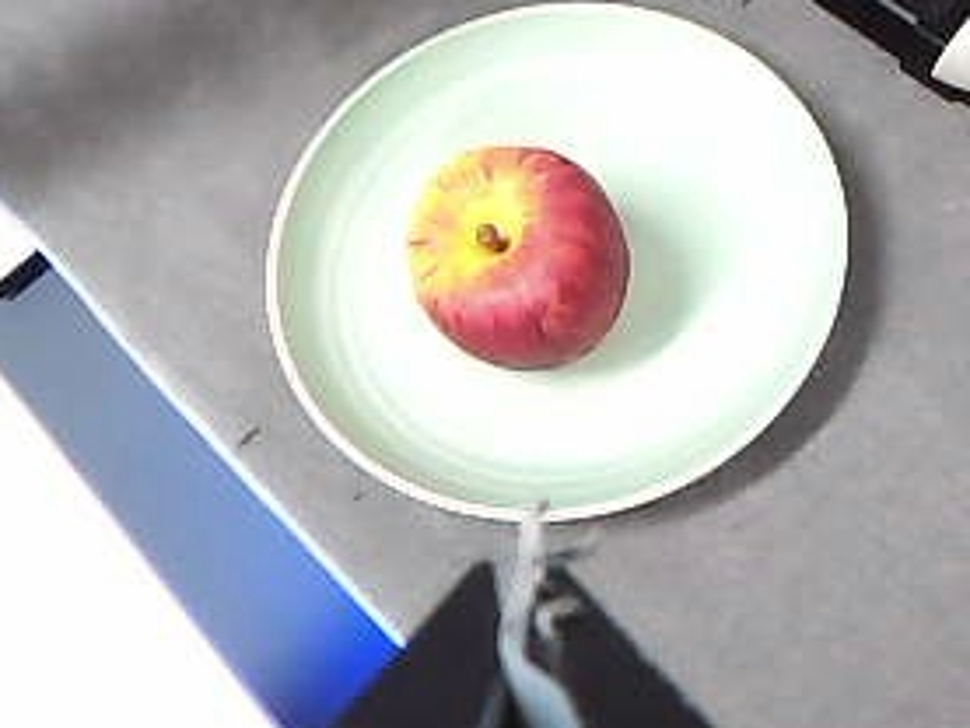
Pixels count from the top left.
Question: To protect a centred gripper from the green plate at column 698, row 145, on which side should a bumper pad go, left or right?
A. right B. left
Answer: A. right

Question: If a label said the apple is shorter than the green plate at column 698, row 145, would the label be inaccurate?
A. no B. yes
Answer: A. no

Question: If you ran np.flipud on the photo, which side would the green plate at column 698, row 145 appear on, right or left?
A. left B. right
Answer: B. right

